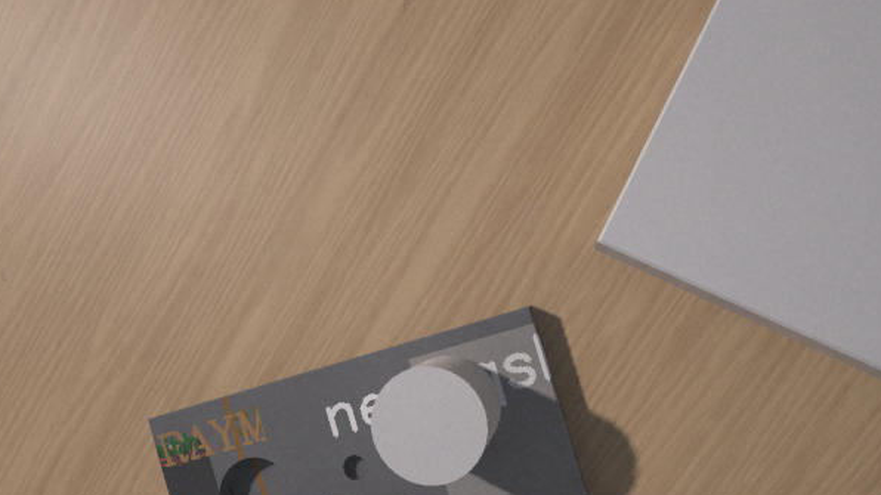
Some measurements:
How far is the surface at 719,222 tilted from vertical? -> 90 deg.
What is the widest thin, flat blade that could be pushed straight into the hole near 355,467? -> 0.008 meters.
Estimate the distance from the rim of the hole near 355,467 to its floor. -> 0.003 meters.
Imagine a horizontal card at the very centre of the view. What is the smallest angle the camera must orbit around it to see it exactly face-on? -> 13 deg.
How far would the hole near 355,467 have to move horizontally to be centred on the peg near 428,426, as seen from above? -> 0.037 meters.
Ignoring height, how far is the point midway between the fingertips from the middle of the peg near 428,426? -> 0.005 meters.
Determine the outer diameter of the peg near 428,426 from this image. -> 0.032 meters.
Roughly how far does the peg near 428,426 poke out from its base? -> 0.029 meters.
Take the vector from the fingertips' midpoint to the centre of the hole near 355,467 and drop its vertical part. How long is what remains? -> 0.041 meters.
